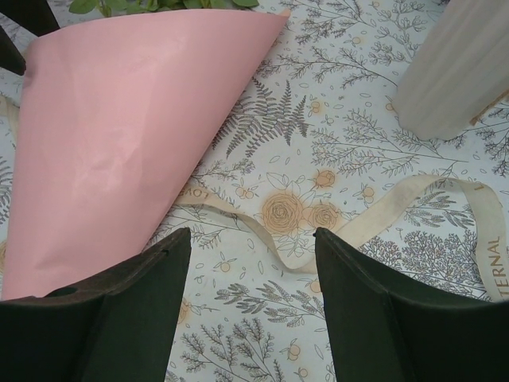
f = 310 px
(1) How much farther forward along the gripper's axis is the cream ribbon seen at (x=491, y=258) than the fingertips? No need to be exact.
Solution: Approx. 5 cm.
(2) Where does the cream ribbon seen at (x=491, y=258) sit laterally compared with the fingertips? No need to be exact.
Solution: Right by 21 cm.
